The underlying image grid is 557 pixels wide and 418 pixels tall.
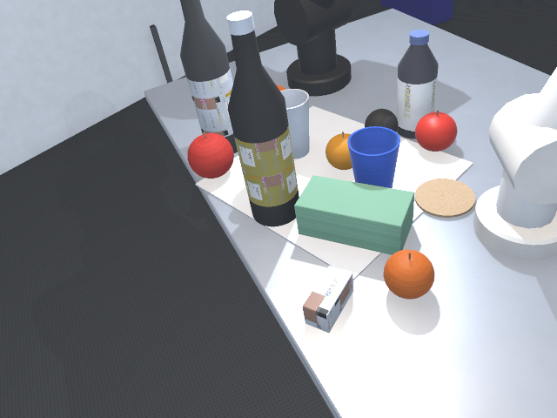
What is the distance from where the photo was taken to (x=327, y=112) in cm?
95.3

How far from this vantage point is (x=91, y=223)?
223.7 cm

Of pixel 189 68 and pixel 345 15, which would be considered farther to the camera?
pixel 345 15

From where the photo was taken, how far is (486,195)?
0.669m

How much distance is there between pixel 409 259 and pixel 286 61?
2.389 ft

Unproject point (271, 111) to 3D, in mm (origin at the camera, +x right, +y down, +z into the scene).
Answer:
(-9, -122, 610)

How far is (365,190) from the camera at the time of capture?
2.215ft

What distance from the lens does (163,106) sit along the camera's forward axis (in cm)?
107.6

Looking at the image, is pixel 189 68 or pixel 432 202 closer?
pixel 432 202

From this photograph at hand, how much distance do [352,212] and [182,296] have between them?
1.311 m

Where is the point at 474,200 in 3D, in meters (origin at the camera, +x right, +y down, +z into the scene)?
(0.285, -0.012, 0.705)

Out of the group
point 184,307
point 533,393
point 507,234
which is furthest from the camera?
point 184,307

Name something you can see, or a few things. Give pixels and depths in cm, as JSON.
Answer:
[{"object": "bottle", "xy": [261, 130], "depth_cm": 61.9}, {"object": "box", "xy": [355, 214], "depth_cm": 64.1}, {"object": "coaster", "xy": [445, 198], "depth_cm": 71.8}]

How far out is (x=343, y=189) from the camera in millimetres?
683

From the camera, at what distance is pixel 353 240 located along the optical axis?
66.8 cm

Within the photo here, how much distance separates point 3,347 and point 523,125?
1.865m

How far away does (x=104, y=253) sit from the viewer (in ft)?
6.791

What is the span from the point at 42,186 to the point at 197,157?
204.4cm
